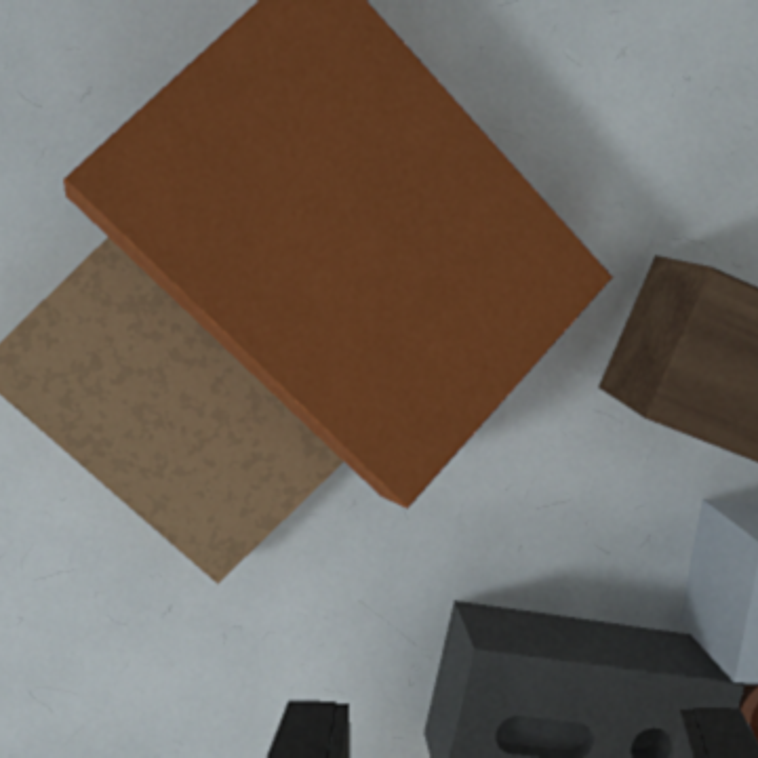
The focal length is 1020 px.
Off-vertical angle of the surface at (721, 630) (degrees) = 0
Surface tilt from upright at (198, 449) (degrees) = 90
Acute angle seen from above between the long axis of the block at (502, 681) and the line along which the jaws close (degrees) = 11
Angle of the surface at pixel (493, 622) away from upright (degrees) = 0
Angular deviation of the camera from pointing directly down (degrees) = 12
